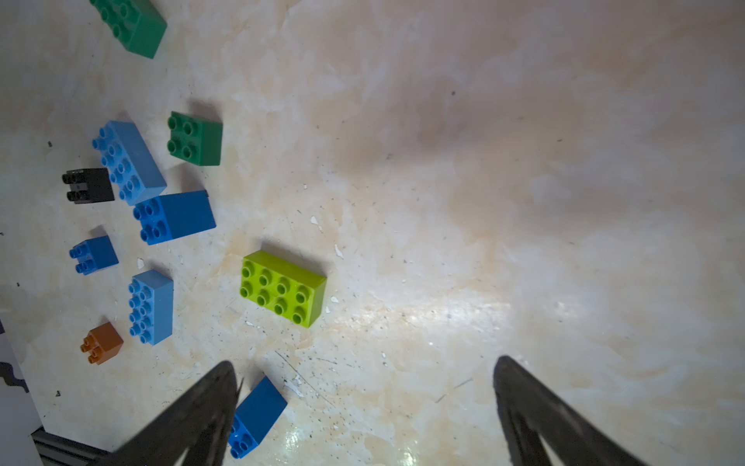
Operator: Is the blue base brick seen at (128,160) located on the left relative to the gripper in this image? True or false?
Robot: true
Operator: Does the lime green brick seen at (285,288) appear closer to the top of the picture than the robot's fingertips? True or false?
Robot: true
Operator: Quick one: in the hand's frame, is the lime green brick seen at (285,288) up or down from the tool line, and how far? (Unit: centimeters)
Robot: down 3.3 centimeters
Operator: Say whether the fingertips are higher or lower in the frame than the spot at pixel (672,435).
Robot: higher
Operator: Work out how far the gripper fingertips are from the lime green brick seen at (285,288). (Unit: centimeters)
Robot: 10.8 centimeters
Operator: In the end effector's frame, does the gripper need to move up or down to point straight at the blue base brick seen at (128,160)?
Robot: up
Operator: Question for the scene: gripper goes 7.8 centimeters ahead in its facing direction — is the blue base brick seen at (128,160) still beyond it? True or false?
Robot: true
